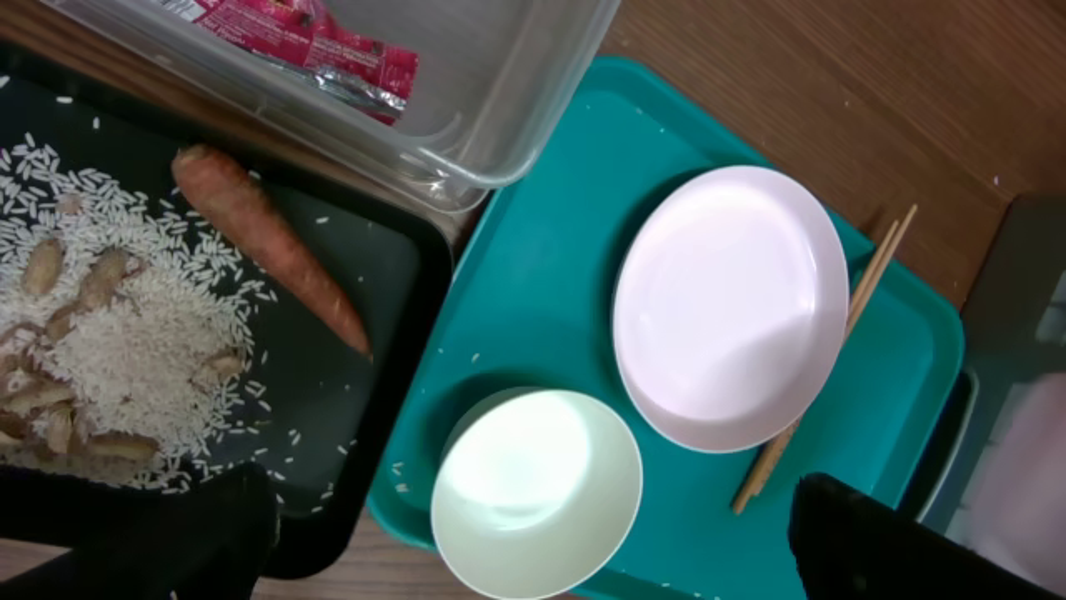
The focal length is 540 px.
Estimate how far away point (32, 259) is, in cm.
23.3
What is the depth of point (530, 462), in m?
0.33
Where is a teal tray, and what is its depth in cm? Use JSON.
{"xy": [523, 332], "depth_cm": 32.4}
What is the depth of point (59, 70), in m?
0.23
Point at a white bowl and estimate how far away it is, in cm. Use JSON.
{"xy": [730, 294], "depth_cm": 36.7}
